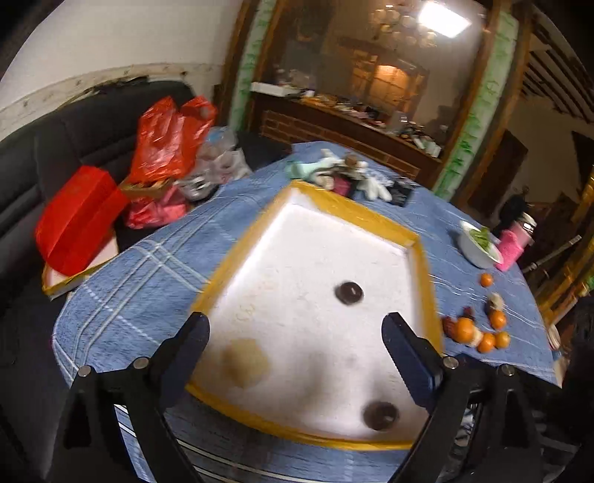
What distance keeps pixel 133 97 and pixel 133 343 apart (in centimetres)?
112.4

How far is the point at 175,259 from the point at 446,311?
0.364 metres

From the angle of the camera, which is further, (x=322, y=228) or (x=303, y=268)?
(x=322, y=228)

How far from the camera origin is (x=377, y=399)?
16.9 cm

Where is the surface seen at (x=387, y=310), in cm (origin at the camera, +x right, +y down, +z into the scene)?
(11.3, 7.4, 25.7)

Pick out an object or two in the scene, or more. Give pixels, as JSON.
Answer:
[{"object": "pink cup", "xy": [513, 249]}]

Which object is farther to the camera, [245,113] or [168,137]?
[245,113]

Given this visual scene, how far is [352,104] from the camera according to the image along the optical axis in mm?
1185

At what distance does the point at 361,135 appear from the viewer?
110.6 cm

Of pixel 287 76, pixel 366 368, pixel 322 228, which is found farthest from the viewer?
pixel 287 76

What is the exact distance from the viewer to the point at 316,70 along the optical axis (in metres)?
1.122

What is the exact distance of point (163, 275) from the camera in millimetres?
193

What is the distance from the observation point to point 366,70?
102.2cm

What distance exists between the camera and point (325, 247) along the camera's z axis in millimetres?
310

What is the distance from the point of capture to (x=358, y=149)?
1.158 meters

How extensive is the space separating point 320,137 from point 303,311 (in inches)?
46.87

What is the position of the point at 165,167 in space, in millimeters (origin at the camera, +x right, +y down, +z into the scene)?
(-437, -278, 638)

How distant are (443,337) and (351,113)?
131.1cm
